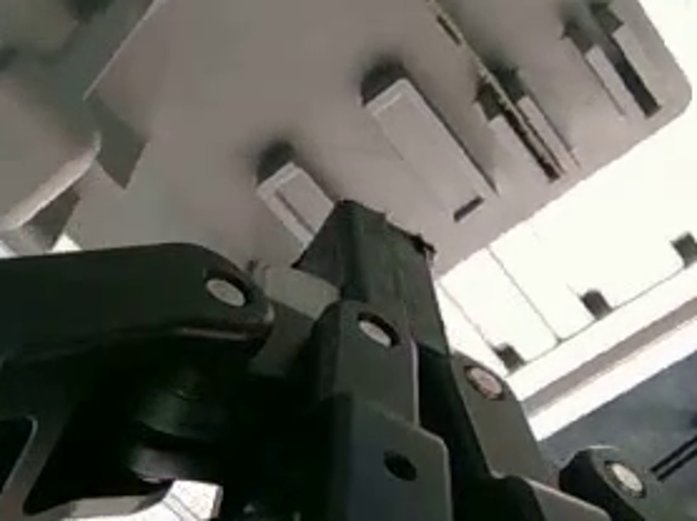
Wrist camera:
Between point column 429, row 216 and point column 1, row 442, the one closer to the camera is point column 1, row 442.
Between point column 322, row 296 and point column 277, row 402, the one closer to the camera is point column 277, row 402.
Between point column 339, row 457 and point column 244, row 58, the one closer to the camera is point column 339, row 457.
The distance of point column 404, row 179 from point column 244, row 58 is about 70 mm.
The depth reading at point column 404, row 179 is 356 mm.
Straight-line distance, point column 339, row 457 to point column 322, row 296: 47 mm.
